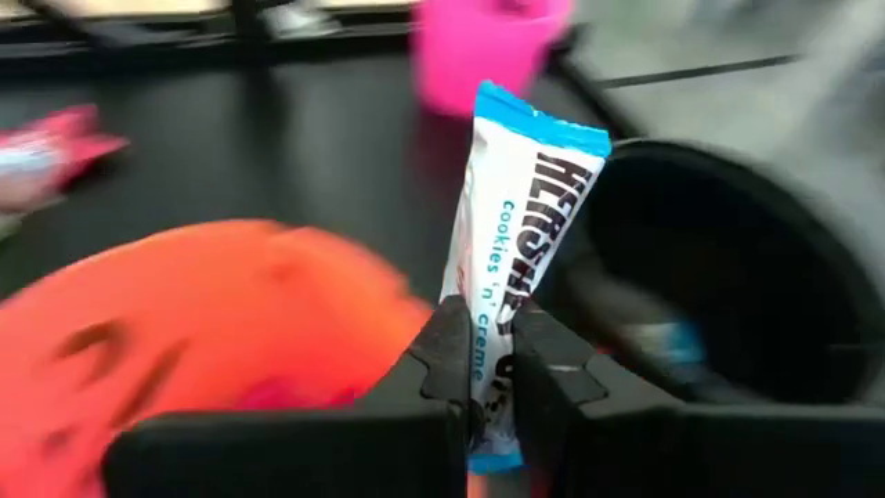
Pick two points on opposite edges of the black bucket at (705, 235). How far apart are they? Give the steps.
Actual size: about 12.7 cm
Opposite edges: (704, 347), (763, 179)
Size in pixels = sqrt((763 - 704)^2 + (347 - 179)^2) = 178 px
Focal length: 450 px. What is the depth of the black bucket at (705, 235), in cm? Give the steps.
Depth = focal length * actual size / size in pixels = 450 * 12.7 / 178 = 32.1 cm
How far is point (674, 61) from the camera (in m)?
2.48
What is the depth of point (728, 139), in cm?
209.2
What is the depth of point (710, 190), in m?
0.30
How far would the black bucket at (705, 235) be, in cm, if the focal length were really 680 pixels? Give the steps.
Depth = focal length * actual size / size in pixels = 680 * 12.7 / 178 = 48.5 cm
